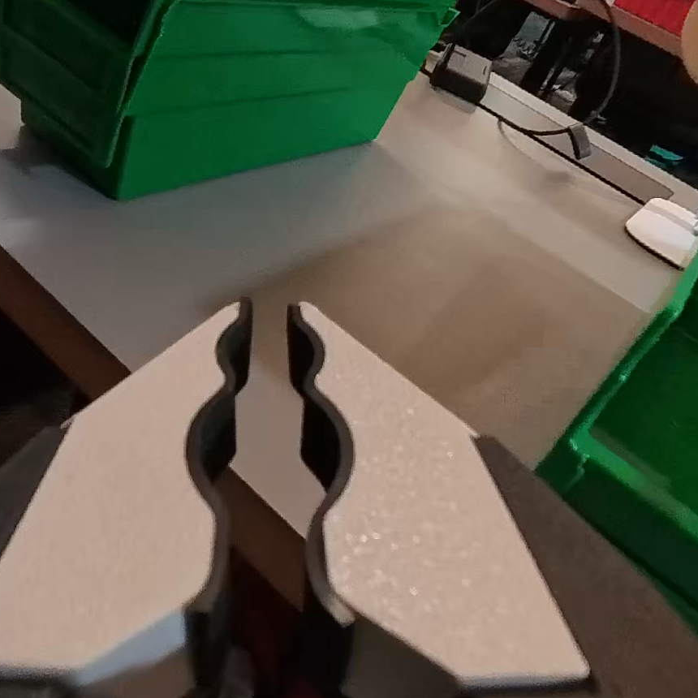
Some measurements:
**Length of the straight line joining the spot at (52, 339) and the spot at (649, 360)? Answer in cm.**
34.5 cm

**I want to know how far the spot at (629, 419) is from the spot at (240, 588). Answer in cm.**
22.6 cm

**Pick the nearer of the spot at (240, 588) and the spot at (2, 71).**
The spot at (240, 588)

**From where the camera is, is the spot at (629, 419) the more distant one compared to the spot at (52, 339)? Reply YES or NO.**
YES

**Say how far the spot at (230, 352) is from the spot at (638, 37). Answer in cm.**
194.8 cm

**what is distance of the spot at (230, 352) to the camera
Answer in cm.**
11.6 cm

